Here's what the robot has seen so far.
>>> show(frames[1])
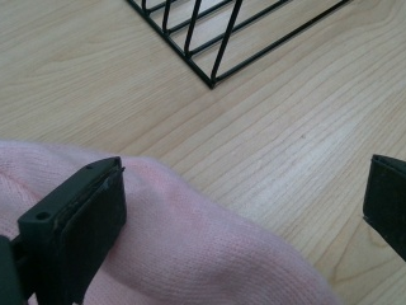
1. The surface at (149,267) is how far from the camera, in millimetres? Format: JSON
{"result_mm": 110}
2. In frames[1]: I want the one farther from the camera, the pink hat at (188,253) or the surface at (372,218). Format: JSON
{"result": "pink hat at (188,253)"}
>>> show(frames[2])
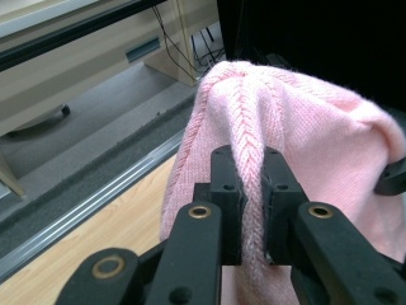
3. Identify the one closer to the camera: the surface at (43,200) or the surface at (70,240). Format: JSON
{"result": "surface at (70,240)"}
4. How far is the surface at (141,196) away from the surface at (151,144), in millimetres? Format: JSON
{"result_mm": 990}
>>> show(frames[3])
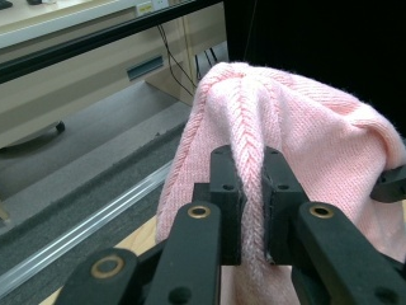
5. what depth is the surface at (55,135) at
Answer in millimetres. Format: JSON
{"result_mm": 1679}
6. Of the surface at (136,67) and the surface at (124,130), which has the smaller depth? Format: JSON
{"result": "surface at (136,67)"}
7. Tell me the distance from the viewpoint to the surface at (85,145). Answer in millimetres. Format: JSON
{"result_mm": 1588}
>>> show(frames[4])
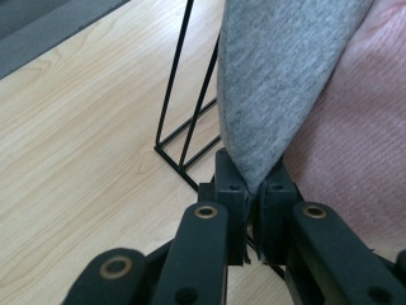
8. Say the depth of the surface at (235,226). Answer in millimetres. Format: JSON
{"result_mm": 82}
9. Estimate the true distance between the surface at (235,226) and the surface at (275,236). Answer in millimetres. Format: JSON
{"result_mm": 13}
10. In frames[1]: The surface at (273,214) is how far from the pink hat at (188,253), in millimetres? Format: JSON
{"result_mm": 52}
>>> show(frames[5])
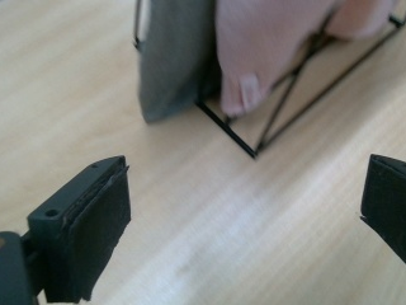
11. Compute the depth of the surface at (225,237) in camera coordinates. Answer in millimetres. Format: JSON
{"result_mm": 179}
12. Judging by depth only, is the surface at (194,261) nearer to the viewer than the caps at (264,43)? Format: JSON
{"result": false}
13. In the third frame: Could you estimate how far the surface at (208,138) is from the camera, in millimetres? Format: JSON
{"result_mm": 127}
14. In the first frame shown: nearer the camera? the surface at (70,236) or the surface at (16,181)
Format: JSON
{"result": "surface at (70,236)"}
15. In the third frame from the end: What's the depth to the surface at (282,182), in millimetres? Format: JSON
{"result_mm": 81}
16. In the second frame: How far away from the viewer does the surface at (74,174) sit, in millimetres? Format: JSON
{"result_mm": 1436}
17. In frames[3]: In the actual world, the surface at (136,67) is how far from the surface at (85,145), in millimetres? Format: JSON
{"result_mm": 545}
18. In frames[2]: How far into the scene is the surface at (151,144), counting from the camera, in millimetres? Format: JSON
{"result_mm": 1506}
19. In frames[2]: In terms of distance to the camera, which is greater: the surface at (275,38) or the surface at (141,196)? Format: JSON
{"result": "surface at (275,38)"}
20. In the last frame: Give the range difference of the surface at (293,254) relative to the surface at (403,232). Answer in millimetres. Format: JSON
{"result_mm": 93}
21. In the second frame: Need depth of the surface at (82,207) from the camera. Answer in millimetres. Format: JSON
{"result_mm": 1286}
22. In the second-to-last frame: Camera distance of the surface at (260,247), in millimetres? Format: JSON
{"result_mm": 85}
